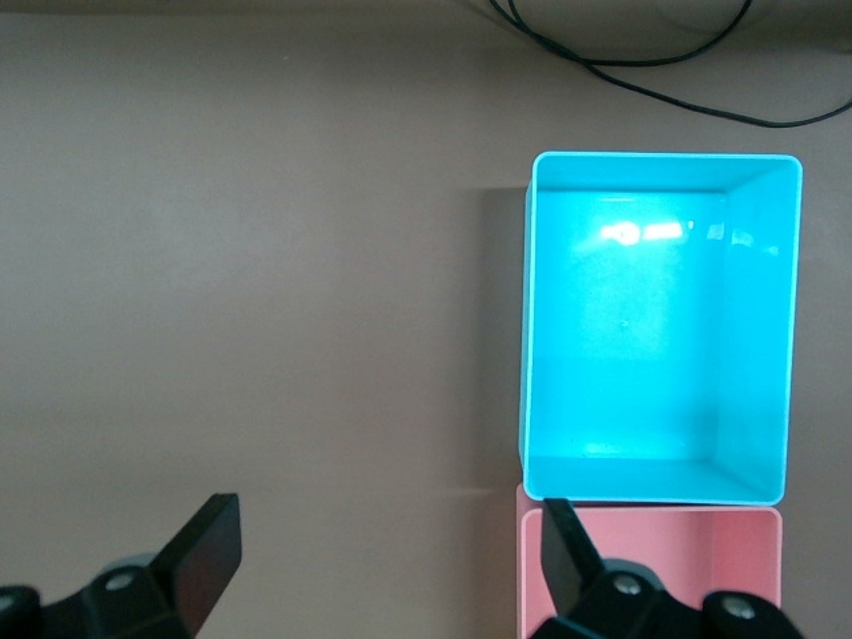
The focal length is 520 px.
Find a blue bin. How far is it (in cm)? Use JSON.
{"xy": [663, 253], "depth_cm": 56.7}
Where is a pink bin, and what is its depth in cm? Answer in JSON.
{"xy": [702, 549], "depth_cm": 57.5}
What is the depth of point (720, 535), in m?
0.56
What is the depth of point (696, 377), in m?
0.57
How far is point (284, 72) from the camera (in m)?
0.57
